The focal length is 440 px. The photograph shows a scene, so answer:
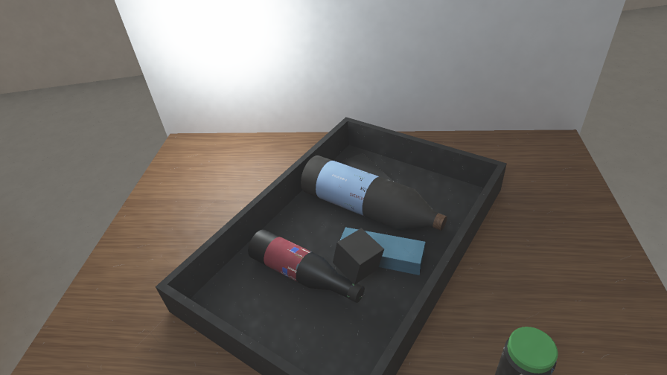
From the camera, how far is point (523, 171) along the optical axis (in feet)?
3.33

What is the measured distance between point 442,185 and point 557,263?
28.5cm

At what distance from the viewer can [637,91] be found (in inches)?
93.02

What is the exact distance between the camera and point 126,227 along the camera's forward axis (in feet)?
3.20

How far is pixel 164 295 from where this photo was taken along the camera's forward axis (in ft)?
2.46

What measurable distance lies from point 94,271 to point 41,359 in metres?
0.18

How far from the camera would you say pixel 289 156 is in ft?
3.70

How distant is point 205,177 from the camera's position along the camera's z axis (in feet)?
3.57

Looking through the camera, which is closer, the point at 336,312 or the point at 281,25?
the point at 336,312

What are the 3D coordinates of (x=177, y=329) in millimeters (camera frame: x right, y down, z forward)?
(-271, 248, 769)

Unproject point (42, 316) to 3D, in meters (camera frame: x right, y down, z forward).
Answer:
(-1.024, 0.454, 1.554)

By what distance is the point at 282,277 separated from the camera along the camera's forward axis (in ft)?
2.74

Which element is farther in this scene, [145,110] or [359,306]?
[145,110]

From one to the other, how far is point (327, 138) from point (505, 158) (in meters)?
0.43

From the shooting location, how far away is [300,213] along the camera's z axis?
37.82 inches

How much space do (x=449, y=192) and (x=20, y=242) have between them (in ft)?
5.91

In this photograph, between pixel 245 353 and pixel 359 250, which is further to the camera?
pixel 359 250
